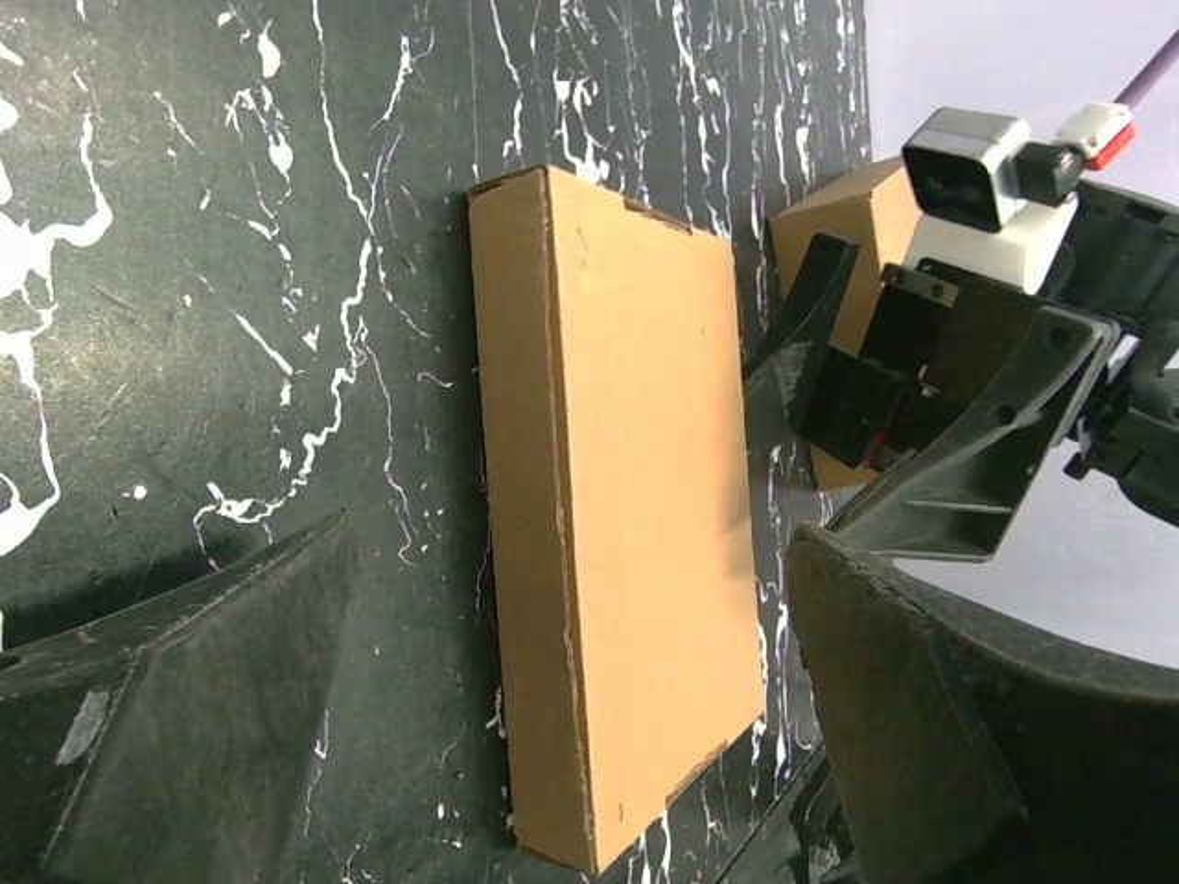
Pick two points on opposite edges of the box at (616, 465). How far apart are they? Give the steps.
Physical span ~ 19.8 cm
Endpoints: (597, 186), (642, 833)
Apparent span = sqrt((642 - 597)**2 + (833 - 186)**2) = 649 px
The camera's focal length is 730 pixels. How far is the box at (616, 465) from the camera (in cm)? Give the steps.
Distance from the camera = focal length * physical span / apparent span = 730 * 19.8 / 649 = 22.3 cm
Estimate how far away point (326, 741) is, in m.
0.17
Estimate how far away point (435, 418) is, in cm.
20.1
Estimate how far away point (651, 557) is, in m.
0.23
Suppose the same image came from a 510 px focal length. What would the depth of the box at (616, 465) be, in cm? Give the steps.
Distance from the camera = focal length * physical span / apparent span = 510 * 19.8 / 649 = 15.6 cm
